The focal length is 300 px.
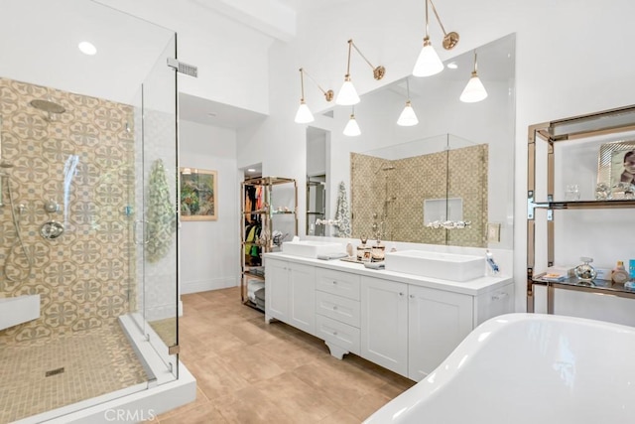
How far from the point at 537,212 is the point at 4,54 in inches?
179

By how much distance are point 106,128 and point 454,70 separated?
11.3ft

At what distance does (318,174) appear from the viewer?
11.8 ft

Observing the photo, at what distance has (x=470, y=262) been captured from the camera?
2021mm

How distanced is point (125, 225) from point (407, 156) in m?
2.97

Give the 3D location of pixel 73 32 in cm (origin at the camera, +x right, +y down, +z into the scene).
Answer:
(-241, -178, 299)

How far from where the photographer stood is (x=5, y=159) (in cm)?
270

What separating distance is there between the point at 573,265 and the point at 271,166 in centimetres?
355

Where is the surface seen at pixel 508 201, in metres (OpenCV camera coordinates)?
(1.33, -0.08, 2.12)

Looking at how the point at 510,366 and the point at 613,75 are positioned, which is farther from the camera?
the point at 613,75

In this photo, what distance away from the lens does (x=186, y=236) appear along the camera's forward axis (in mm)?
4711

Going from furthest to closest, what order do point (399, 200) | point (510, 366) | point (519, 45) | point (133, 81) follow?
point (133, 81) → point (399, 200) → point (519, 45) → point (510, 366)

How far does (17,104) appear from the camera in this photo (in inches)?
108

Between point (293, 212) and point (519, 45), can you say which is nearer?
point (519, 45)

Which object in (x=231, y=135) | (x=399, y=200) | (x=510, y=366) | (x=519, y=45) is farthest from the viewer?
(x=231, y=135)

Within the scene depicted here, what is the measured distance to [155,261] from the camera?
9.20 ft

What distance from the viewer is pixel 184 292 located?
4.68 m

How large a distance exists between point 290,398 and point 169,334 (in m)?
1.05

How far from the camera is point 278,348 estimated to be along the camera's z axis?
112 inches

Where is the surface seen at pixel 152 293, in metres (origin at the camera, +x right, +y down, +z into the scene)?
(-1.56, 0.77, 2.86)

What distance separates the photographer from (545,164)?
195 cm

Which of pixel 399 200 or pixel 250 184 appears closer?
pixel 399 200

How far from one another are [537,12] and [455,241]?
64.1 inches
